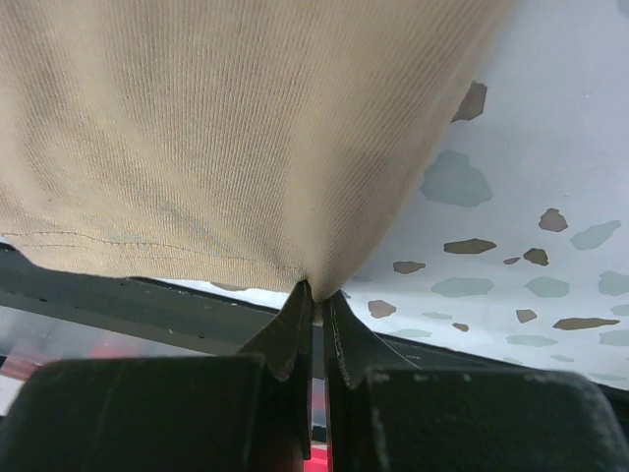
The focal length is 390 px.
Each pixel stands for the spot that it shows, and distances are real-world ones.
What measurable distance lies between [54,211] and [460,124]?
0.12 m

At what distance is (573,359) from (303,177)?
16.0cm

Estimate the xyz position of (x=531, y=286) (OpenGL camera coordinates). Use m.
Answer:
(0.067, -0.014, -0.123)

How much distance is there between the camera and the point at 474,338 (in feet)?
0.57

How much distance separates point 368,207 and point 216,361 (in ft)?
0.22

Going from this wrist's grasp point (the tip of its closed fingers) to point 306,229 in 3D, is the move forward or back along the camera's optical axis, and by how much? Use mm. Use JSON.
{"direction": "back", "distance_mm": 42}

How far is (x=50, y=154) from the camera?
0.320ft

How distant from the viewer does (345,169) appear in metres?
0.08

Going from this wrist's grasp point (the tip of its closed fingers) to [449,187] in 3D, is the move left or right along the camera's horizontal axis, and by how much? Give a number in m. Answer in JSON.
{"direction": "right", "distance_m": 0.031}

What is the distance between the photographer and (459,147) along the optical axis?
79 millimetres

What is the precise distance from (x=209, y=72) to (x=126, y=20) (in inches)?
0.61

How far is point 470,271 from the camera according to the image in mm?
122

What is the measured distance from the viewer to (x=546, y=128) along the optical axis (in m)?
0.07

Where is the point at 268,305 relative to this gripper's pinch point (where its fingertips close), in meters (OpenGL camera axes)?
(-0.024, -0.012, -0.034)

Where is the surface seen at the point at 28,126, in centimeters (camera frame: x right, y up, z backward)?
(-6.9, 2.7, -9.0)

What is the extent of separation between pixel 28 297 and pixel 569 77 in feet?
0.93

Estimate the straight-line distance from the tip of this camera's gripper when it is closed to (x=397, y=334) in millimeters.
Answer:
61

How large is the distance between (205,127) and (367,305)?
104 millimetres

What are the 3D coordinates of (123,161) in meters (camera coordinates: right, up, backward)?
(-0.050, 0.020, -0.097)

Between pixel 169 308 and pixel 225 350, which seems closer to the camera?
pixel 169 308

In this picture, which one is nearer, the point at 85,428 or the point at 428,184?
the point at 85,428

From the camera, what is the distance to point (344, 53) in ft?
0.21

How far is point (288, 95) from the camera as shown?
7.4cm

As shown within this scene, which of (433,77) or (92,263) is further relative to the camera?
(92,263)

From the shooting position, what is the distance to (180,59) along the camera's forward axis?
0.07 meters

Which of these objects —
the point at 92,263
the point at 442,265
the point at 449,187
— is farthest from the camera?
the point at 92,263

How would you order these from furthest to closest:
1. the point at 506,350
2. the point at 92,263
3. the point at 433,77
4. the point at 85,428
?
the point at 506,350
the point at 92,263
the point at 433,77
the point at 85,428
